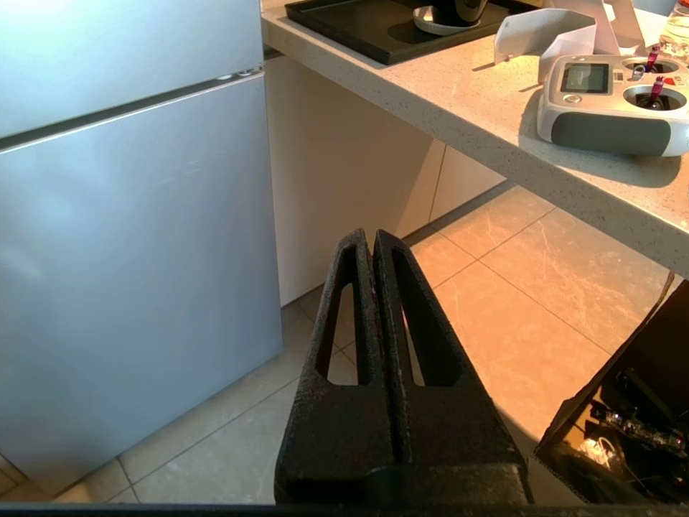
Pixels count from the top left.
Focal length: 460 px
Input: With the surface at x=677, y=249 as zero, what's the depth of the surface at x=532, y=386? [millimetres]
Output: Just about 805 mm.
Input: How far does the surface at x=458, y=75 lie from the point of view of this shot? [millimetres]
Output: Roughly 618 mm.
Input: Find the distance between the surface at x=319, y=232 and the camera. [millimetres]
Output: Close to 1185 mm.
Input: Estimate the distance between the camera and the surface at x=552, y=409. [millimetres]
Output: 1181 mm from the camera.
